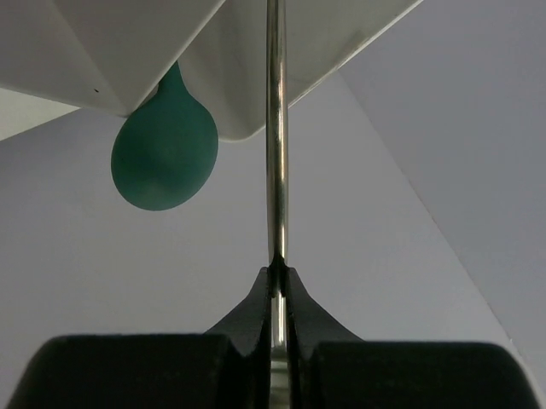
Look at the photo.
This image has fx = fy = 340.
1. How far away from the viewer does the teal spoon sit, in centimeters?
10.6cm.
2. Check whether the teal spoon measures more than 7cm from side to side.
No.
